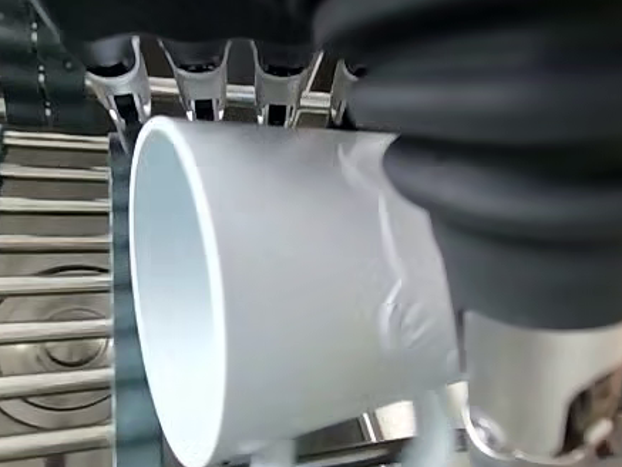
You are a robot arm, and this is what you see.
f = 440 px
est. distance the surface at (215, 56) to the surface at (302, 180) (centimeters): 4.0
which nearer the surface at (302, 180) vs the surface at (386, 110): surface at (386, 110)
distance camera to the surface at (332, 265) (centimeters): 9.8
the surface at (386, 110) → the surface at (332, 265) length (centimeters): 4.1
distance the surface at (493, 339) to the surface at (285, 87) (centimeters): 8.3
